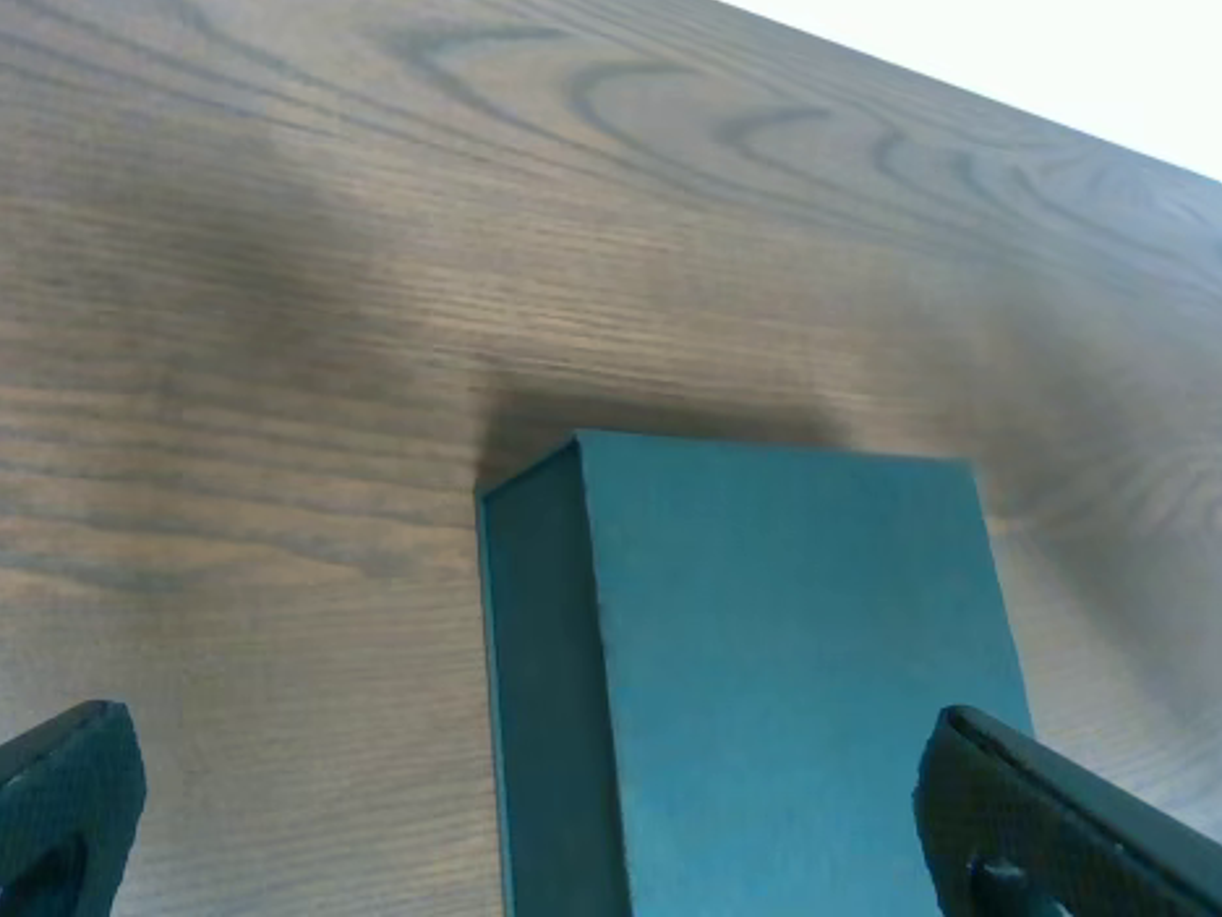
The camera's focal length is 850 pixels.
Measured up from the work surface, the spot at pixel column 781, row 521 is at 82 millimetres.
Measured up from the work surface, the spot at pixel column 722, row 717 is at 82 millimetres.
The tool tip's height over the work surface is 212 millimetres.
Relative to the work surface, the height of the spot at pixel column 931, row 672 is 82 millimetres.
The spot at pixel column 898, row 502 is 83 millimetres above the work surface.
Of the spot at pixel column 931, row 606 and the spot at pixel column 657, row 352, the spot at pixel column 931, row 606 is higher.
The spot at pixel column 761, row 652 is 82 millimetres above the work surface.
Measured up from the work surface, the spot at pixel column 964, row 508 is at 83 millimetres.
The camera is 302 millimetres above the work surface.
